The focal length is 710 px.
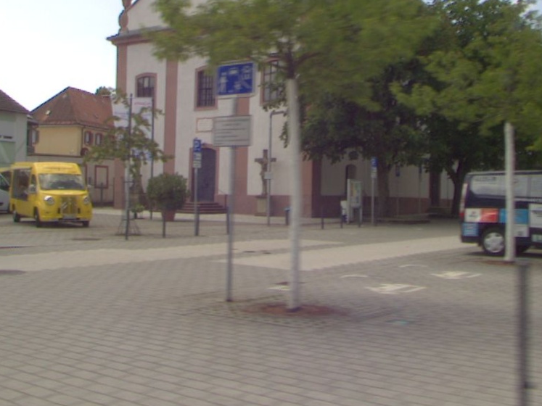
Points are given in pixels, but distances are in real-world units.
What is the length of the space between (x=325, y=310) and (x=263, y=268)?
5.13m

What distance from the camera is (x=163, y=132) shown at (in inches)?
1821

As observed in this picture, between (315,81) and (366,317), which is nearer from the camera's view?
(366,317)

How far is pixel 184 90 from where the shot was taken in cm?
4521

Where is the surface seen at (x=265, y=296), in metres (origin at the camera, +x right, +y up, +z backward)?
(-0.09, -1.32, -10.54)

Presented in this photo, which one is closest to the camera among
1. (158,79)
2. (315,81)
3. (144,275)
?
(315,81)

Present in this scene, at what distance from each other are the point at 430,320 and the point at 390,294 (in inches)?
87.0

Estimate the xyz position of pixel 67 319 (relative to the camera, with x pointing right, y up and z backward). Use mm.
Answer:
(-2404, -1319, -8334)

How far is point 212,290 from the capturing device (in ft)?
36.4

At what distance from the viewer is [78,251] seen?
16.9m

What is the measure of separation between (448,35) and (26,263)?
25.3 metres

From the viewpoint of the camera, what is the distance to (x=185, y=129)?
45.1 meters

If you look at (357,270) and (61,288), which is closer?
(61,288)

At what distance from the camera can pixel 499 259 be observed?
17080 mm

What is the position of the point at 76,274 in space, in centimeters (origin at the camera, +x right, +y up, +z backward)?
(-348, -123, -1258)

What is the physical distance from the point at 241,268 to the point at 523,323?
6.85 m

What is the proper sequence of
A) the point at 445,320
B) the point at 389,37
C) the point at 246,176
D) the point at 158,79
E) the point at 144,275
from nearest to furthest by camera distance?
the point at 389,37
the point at 445,320
the point at 144,275
the point at 246,176
the point at 158,79

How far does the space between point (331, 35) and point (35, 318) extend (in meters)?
4.64

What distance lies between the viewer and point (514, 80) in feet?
53.7

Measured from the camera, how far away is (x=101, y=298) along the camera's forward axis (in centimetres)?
1003

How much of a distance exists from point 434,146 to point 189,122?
15.9 m

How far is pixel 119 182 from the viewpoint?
159 ft
